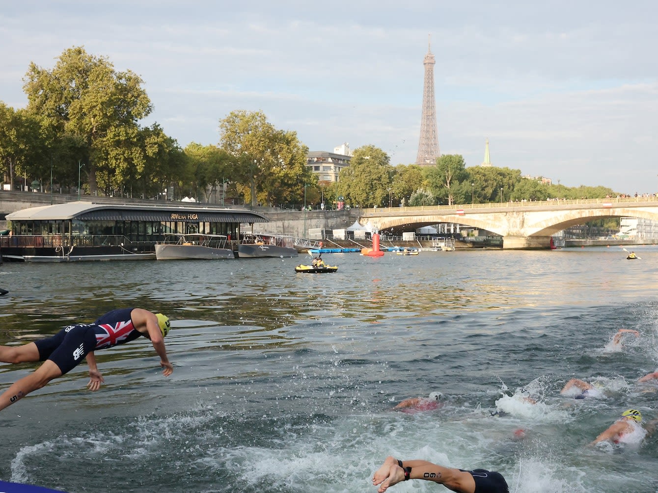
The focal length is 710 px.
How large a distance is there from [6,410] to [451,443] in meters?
7.34

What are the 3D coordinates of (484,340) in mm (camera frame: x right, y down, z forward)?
(4353, 2621, 19924)

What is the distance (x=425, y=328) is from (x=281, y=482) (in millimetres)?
13833

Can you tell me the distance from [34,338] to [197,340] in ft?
14.1

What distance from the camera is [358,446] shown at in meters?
10.3

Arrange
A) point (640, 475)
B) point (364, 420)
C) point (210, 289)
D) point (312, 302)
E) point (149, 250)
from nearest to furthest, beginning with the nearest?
1. point (640, 475)
2. point (364, 420)
3. point (312, 302)
4. point (210, 289)
5. point (149, 250)

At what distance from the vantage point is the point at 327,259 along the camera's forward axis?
3041 inches

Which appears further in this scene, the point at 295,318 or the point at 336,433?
the point at 295,318

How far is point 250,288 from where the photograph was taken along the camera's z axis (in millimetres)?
38232

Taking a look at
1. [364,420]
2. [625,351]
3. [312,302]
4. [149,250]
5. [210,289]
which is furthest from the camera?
[149,250]

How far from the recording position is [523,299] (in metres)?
32.4

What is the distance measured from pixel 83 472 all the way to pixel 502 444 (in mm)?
5791

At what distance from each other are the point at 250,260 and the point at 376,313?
47.9m

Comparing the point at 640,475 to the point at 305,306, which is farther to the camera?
the point at 305,306

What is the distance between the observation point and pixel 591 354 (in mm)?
17715

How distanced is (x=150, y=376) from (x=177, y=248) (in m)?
56.9

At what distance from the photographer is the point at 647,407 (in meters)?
12.5

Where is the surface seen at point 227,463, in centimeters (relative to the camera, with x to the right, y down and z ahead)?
(-135, 290, 948)

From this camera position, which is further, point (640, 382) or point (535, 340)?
point (535, 340)

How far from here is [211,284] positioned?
40.3 m

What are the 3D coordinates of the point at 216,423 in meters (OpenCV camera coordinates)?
(-1.78, 2.79, 11.26)

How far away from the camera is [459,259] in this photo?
78498 mm

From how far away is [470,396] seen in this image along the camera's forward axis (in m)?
13.1
